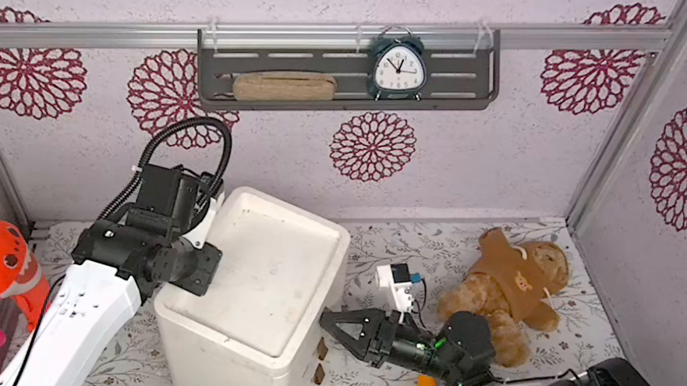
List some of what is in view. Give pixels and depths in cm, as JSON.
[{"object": "white plastic drawer cabinet", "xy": [245, 356], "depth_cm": 73.7}, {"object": "brown gingerbread plush toy", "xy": [509, 286], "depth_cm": 102.4}]
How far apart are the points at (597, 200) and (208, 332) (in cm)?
91.3
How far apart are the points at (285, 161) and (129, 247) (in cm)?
67.3
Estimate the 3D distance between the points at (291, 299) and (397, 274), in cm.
15.7
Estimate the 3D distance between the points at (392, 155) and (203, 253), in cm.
59.0
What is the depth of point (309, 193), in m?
1.24
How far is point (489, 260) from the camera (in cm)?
107.7
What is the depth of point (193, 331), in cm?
74.5
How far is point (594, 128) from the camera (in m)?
1.11
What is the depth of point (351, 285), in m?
1.14
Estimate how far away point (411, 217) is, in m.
1.28
